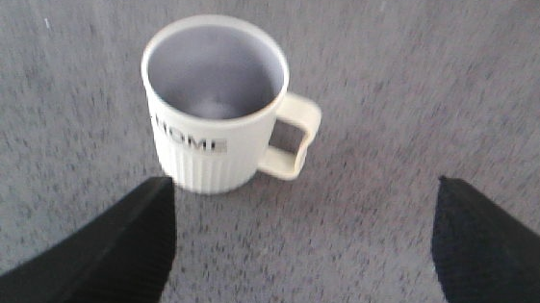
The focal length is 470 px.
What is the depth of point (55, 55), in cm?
37.5
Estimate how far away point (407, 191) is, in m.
0.36
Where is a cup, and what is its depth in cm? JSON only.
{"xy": [204, 48], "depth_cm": 31.6}
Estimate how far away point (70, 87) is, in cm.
36.1
